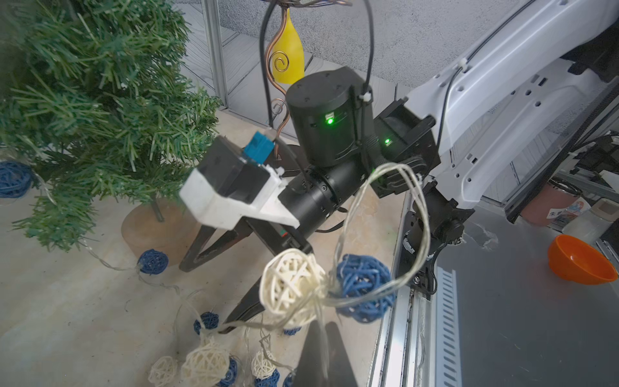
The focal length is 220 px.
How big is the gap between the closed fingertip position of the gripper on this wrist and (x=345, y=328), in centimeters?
28.7

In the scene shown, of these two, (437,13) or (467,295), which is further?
(437,13)

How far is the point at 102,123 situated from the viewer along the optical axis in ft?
0.599

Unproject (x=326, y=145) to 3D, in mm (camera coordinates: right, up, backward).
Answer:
(9, 50, -194)

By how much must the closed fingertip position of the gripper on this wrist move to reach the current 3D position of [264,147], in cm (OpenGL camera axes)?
(-3.4, 8.5, -4.7)

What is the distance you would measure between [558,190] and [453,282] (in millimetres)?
400

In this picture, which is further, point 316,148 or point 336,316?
point 336,316

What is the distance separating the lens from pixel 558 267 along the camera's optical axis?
0.494 metres

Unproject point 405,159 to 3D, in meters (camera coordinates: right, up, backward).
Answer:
(0.095, 0.046, -0.232)

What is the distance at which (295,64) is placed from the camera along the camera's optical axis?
499mm

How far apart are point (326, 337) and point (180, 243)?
345 mm

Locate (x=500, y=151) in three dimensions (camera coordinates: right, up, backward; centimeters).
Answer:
(25.9, 7.2, -30.5)

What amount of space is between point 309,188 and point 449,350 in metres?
0.352

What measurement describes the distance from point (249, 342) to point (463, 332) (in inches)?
14.14

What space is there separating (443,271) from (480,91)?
1.133 feet

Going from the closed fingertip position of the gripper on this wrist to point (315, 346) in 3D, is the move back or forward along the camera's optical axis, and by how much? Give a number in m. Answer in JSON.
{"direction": "back", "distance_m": 0.019}

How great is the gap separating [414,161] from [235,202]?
19.3cm

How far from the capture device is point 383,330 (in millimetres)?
354

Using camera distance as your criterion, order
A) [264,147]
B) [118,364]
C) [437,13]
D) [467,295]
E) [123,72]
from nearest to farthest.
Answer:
[264,147] → [123,72] → [118,364] → [467,295] → [437,13]

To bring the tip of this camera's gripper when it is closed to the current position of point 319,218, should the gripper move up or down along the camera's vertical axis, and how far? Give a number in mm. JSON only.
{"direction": "up", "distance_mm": 38}

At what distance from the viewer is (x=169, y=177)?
0.256m

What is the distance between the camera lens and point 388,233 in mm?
497

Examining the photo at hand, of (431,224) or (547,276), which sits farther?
(547,276)

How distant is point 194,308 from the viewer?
32.0 cm

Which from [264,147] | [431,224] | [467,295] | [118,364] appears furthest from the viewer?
[467,295]

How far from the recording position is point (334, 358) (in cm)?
7.1

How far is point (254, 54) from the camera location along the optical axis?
0.691 meters
